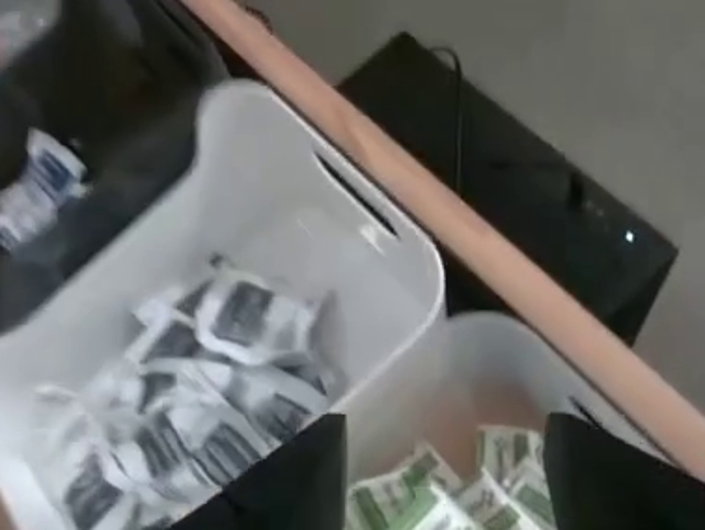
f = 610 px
Counting only the direction the gripper points, the dark bin at x=101, y=86 is ahead of the jaw tips by 0.284 m.
Seen from the gripper's frame, the fingertips reach the white bin at x=263, y=208 by moving 0.076 m to the left, 0.008 m up and 0.205 m forward.
The dark bin at x=101, y=86 lies to the gripper's left.
Going by the hand-eye camera, the hand must shift toward the dark bin at x=101, y=86 up.
